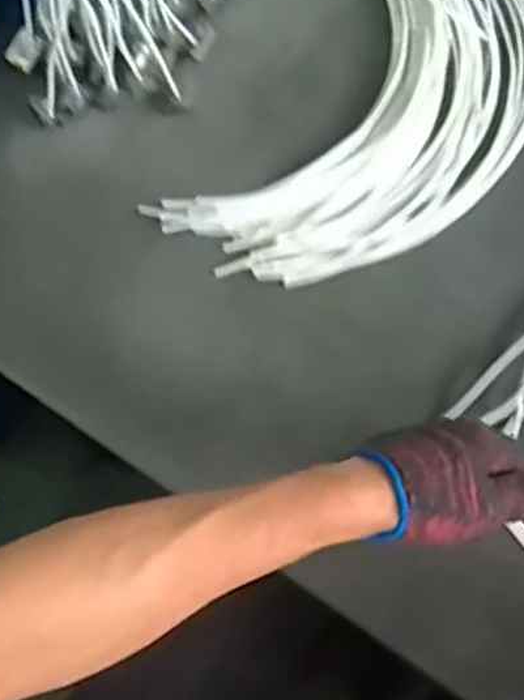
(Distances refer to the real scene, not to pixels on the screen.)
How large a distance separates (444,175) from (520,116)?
10.3cm

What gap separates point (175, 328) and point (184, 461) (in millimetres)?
131

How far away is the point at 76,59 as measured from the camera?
75.4 cm

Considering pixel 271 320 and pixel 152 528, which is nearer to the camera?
pixel 152 528

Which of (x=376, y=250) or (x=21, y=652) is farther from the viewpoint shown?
(x=376, y=250)

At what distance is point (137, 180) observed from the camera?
2.387 feet

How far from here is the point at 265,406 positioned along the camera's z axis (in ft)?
2.019

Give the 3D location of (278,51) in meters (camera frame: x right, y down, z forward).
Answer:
(0.018, -0.307, 0.766)

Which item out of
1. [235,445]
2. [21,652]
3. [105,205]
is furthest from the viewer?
[105,205]

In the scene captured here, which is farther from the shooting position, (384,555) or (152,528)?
(384,555)

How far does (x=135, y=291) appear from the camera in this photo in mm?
704

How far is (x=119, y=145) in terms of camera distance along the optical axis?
74.4cm

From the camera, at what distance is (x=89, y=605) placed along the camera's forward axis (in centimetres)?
38.5

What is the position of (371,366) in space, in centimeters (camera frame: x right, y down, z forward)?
(9.4, 1.4, 62.8)

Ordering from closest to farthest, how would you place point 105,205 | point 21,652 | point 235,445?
1. point 21,652
2. point 235,445
3. point 105,205

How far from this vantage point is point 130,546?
40.0cm

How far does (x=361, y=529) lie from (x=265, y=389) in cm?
22.5

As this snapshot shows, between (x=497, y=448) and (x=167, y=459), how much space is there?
0.917 feet

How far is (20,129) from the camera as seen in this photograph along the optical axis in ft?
2.480

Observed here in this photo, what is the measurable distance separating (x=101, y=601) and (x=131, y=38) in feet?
1.791

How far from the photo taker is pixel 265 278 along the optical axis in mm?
673

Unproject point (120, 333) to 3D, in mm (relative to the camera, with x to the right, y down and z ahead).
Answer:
(-131, -15, 700)

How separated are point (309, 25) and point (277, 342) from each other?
1.176ft
